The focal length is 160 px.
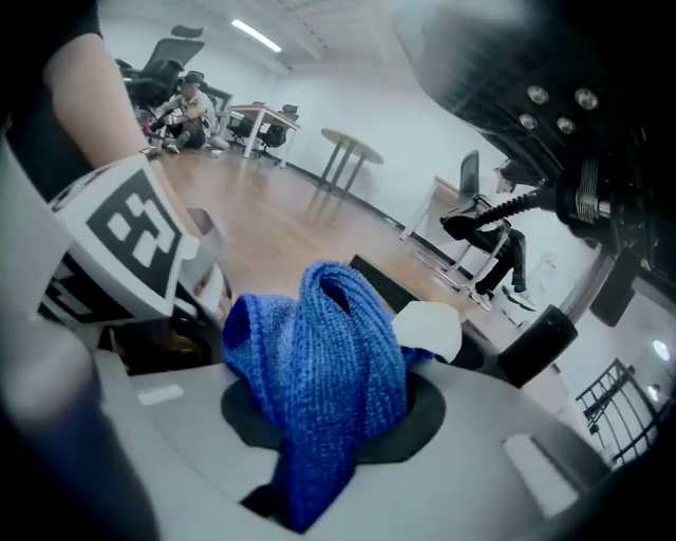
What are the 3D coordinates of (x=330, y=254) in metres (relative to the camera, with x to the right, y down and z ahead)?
(-0.020, -0.042, 0.556)

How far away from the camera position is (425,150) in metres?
1.91

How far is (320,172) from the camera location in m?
2.52

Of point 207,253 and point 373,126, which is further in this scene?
point 373,126

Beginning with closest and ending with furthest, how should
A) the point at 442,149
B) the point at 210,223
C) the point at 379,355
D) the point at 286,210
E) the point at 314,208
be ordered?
1. the point at 379,355
2. the point at 210,223
3. the point at 286,210
4. the point at 314,208
5. the point at 442,149

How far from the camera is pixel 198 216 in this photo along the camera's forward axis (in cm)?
13.2

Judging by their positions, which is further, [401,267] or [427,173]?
[427,173]

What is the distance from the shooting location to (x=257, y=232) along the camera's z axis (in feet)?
1.47

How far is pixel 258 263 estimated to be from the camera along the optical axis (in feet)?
1.13

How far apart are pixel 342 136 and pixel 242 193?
179.9 cm

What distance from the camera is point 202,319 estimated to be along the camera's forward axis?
97mm

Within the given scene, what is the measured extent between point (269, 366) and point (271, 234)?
0.48 metres

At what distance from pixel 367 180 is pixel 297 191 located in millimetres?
1625

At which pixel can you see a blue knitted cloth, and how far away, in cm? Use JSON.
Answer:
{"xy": [317, 359], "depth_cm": 6.1}

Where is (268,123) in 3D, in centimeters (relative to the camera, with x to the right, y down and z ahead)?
(-112.9, -241.7, 203.5)

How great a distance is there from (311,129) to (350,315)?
11.107 feet

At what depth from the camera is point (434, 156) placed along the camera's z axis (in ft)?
6.20

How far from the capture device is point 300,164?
2.58 metres
